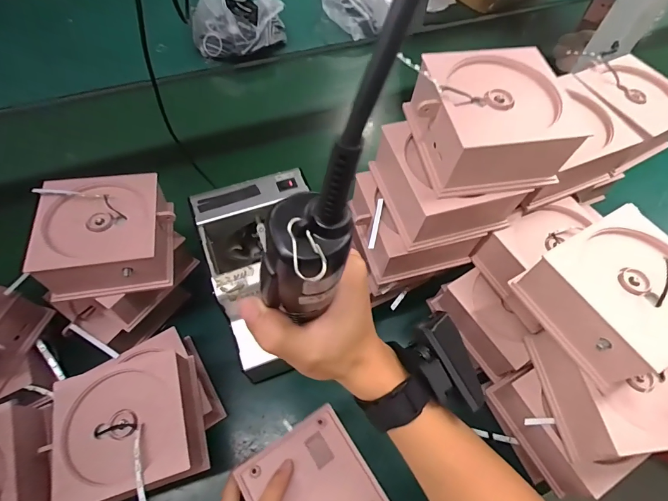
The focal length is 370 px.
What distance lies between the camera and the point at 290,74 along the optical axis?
2.581ft

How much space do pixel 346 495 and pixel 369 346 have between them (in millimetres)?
179

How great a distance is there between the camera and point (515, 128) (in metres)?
0.273

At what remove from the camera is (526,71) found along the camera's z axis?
29.9 cm

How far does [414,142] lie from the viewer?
13.07 inches

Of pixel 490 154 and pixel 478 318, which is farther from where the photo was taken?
pixel 478 318

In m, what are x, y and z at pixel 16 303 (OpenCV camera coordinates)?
(-0.315, 0.053, 0.363)

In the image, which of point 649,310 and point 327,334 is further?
point 649,310

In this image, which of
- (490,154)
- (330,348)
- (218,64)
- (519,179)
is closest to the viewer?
(330,348)

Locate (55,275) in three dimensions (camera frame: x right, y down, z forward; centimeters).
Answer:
(-24.7, 2.2, 32.4)

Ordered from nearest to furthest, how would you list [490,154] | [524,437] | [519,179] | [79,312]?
[490,154], [519,179], [524,437], [79,312]

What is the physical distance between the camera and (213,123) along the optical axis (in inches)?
38.72

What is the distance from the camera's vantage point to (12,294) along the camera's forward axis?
1.154ft

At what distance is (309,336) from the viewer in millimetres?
218

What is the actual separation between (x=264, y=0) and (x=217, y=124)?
362mm

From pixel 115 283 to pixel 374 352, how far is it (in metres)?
0.251

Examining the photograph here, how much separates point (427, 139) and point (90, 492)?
0.394 meters

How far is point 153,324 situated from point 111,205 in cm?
15.5

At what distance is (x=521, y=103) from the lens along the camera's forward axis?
293 millimetres

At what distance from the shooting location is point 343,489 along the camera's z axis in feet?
1.128

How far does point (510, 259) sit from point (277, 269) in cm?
27.0

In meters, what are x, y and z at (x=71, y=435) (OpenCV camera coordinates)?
(-0.220, 0.155, 0.307)

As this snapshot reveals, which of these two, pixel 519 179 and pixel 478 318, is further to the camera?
pixel 478 318
